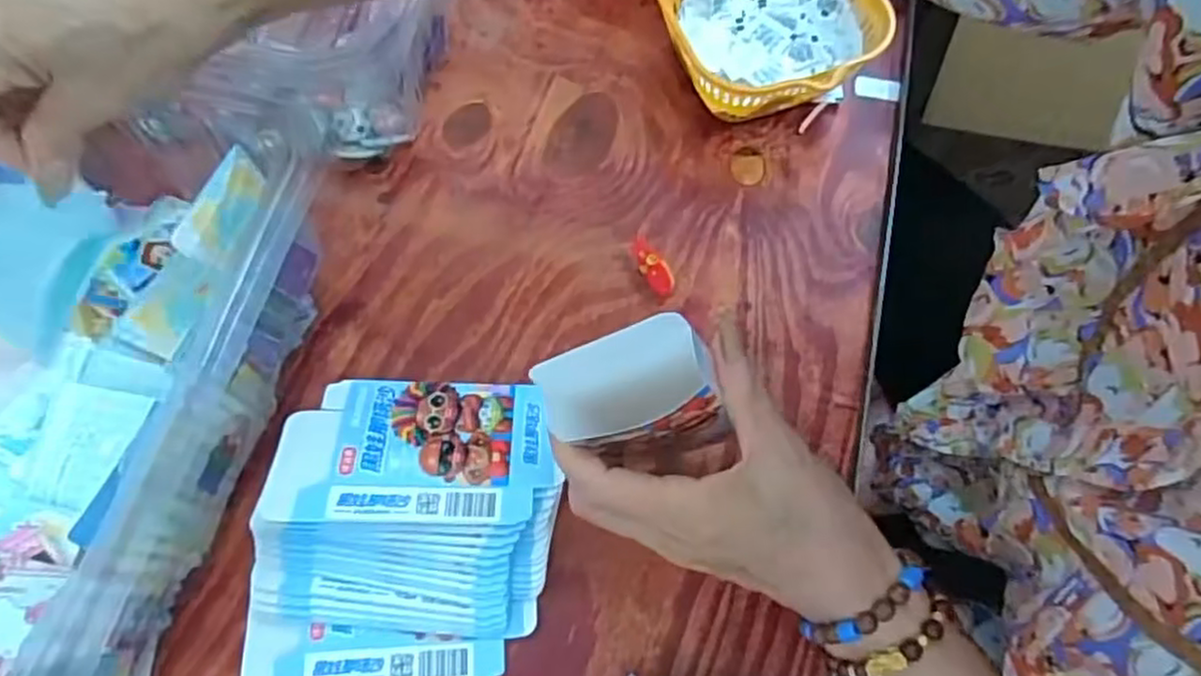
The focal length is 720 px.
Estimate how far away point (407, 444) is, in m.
0.38
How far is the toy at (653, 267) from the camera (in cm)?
44.7
